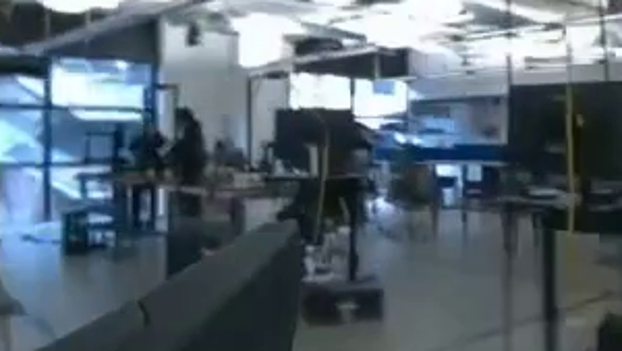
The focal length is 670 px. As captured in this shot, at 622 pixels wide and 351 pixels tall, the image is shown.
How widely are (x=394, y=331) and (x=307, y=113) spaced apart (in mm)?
1775

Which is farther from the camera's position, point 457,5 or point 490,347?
point 457,5

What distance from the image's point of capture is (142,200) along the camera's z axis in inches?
223.73

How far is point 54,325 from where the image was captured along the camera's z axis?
4.390 m

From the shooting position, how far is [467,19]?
5.366 metres

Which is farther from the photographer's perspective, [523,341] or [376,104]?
[376,104]

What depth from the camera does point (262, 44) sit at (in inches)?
218.58

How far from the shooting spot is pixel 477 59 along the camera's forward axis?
17.662 ft

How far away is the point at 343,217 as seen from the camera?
520.5 cm

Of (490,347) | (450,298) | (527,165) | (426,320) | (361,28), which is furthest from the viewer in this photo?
(361,28)

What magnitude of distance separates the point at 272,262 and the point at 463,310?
4.759 metres

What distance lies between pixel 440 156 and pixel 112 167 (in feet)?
8.503

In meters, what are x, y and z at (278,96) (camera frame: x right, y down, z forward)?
(-0.238, -0.642, 5.539)

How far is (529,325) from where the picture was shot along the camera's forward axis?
4233 millimetres

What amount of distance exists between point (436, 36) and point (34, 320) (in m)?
3.483

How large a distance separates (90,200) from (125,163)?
39.2 centimetres

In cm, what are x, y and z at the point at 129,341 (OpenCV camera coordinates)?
(-1.7, 1.6, 6.9)

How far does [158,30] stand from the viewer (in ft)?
18.226

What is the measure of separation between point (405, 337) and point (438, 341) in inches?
8.15

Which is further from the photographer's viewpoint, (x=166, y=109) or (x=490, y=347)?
(x=166, y=109)

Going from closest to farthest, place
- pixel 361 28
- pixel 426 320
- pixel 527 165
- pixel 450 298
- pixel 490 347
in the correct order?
pixel 527 165, pixel 490 347, pixel 426 320, pixel 450 298, pixel 361 28

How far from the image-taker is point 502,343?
3.916 meters

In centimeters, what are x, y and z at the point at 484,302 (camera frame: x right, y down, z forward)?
(125.2, 91.2, 478.1)
